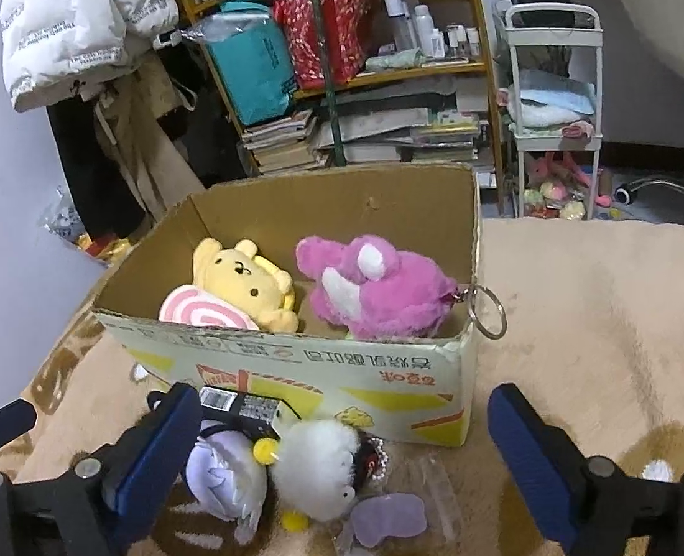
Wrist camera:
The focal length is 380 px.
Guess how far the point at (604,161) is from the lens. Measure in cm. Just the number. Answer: 101.7
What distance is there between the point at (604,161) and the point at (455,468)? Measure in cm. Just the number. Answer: 125.0
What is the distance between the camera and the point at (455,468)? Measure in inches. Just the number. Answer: 8.0
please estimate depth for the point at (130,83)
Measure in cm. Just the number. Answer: 83.3
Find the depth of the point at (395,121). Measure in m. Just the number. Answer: 0.919
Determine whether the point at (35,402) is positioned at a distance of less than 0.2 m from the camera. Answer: No.
